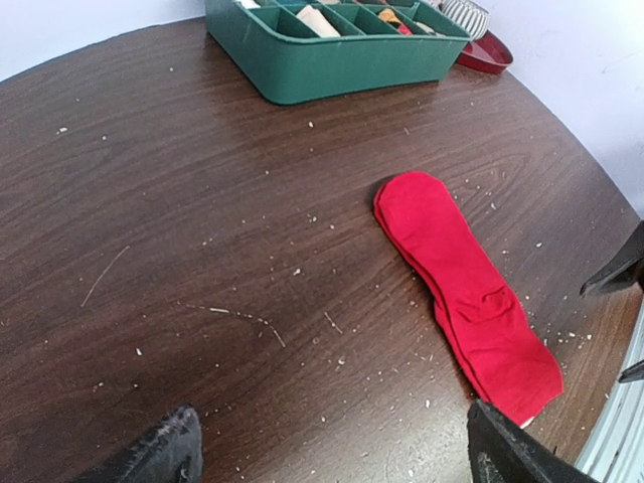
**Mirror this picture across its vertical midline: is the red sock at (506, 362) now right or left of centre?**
Left

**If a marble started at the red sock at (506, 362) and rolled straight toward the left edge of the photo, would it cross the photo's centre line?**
Yes

